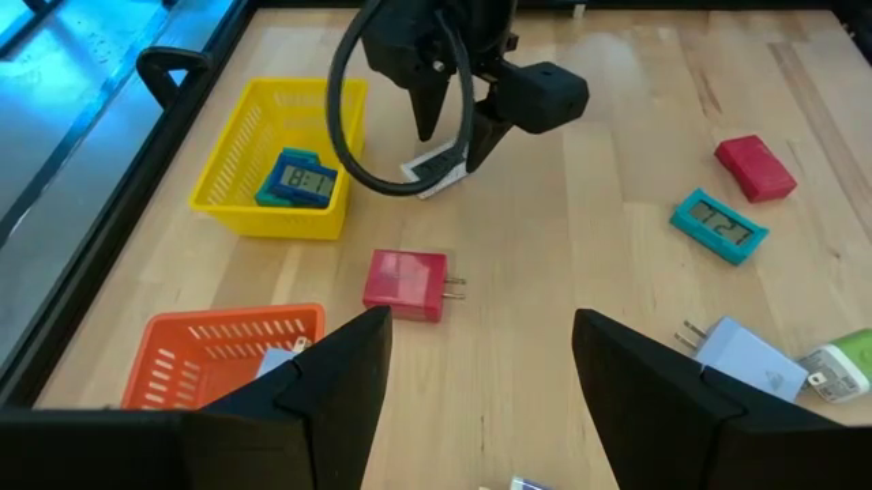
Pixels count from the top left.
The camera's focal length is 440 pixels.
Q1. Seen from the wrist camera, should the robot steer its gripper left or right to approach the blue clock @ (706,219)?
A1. right

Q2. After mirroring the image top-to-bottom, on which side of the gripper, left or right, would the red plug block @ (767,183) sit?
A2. right

